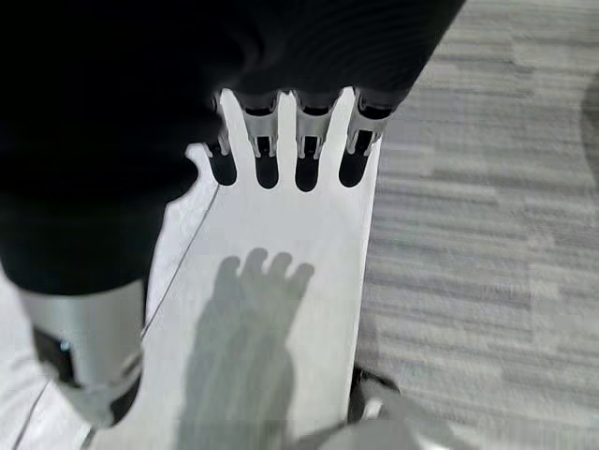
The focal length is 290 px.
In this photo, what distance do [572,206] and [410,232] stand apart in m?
0.36

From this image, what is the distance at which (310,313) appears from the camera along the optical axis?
0.24 metres

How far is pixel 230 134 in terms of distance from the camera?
0.33 m

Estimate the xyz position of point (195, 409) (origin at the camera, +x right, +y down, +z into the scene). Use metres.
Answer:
(-0.069, 0.130, 0.227)

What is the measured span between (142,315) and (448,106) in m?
0.94

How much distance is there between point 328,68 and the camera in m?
0.06

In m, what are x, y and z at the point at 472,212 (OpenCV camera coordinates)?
(0.438, -0.063, 0.696)

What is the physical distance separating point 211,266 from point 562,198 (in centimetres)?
82.5

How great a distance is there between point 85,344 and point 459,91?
3.294 ft

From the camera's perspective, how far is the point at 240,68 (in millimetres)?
53

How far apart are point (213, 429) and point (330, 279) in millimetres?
145

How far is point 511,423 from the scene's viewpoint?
52.8 centimetres

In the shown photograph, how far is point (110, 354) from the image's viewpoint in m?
0.07

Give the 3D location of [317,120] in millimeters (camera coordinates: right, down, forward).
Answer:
(13, -49, 123)

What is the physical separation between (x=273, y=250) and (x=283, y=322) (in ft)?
0.22

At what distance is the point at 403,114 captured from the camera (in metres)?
0.81

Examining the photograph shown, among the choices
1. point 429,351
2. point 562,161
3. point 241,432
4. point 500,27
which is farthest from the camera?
point 500,27

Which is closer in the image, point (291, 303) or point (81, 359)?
point (81, 359)

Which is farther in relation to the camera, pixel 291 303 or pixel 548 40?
pixel 548 40

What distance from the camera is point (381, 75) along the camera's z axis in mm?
68

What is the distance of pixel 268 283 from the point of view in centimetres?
26.2

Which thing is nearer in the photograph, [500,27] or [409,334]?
[409,334]

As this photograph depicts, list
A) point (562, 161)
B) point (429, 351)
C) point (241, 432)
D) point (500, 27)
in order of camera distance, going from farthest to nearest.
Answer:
1. point (500, 27)
2. point (562, 161)
3. point (429, 351)
4. point (241, 432)
